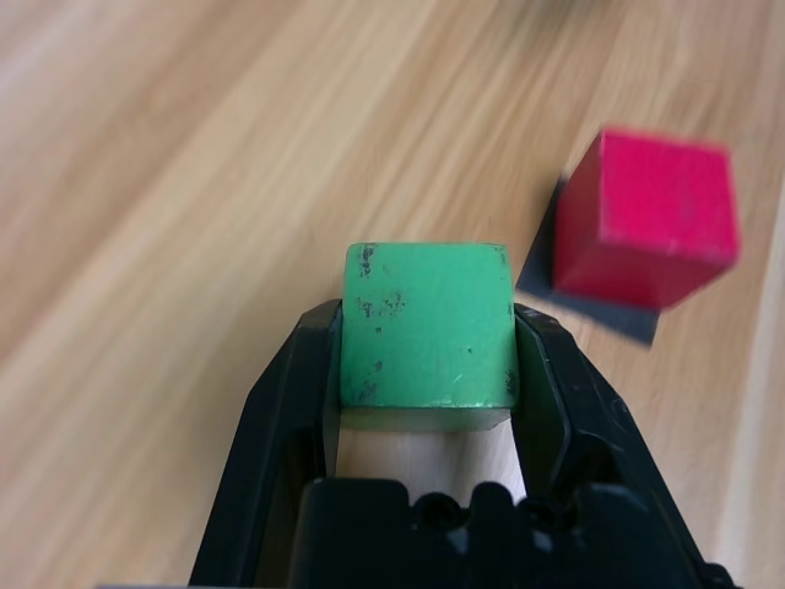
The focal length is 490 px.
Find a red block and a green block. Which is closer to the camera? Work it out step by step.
Red block: pixel (647, 227), depth ≈ 13.5 cm
Green block: pixel (429, 365), depth ≈ 10.6 cm
Compare the depths: 10.6 < 13.5
Answer: green block
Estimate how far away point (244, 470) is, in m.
0.071
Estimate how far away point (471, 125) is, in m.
0.198
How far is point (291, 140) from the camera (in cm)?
19.3
